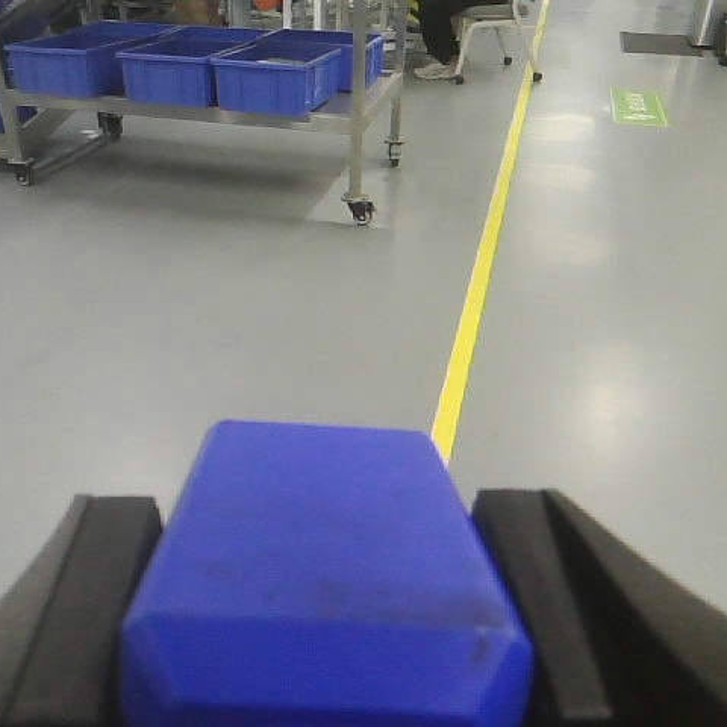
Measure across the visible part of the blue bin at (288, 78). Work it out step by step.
Actual span ≈ 42.8 cm
Opposite edges: (216, 74), (338, 81)
Apparent span = √((338 - 216)² + (81 - 74)²) = 122 px
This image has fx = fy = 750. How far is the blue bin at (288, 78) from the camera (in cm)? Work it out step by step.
Depth = focal length · actual span / apparent span = 750 · 42.8 / 122 = 263.1 cm
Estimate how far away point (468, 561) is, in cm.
8.9
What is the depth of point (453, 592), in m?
0.083
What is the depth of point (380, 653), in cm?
7.5
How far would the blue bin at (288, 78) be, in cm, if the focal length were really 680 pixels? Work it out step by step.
Depth = focal length · actual span / apparent span = 680 · 42.8 / 122 = 238.6 cm
